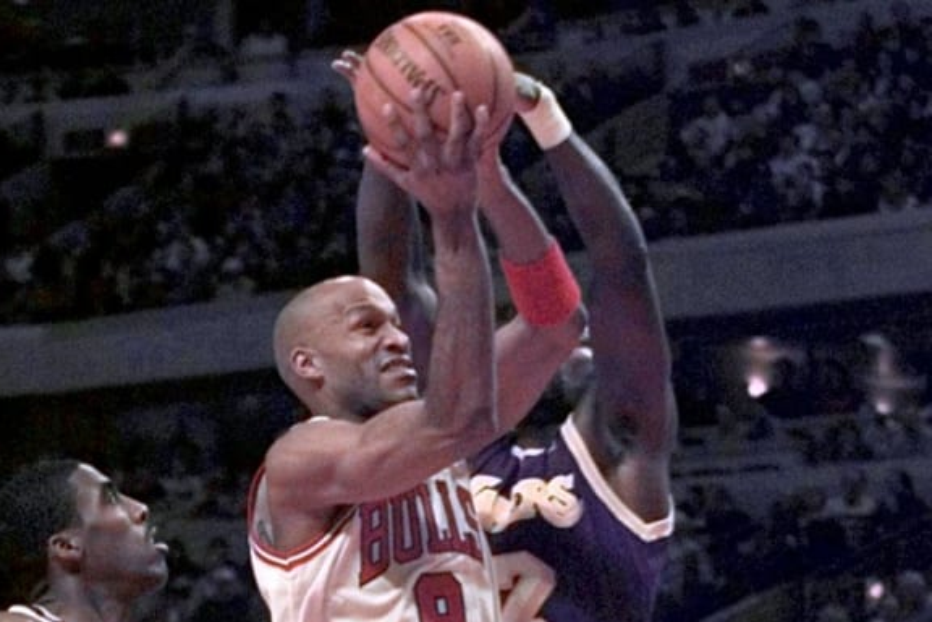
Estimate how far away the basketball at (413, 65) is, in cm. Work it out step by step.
Edge pixels: (352, 88), (514, 88)
Physical size ≈ 26.6 cm
Apparent size = 514 - 352 = 162 px
Focal length ≈ 4030 px
Distance = focal length * physical size / apparent size = 4030 * 26.6 / 162 = 661.7 cm
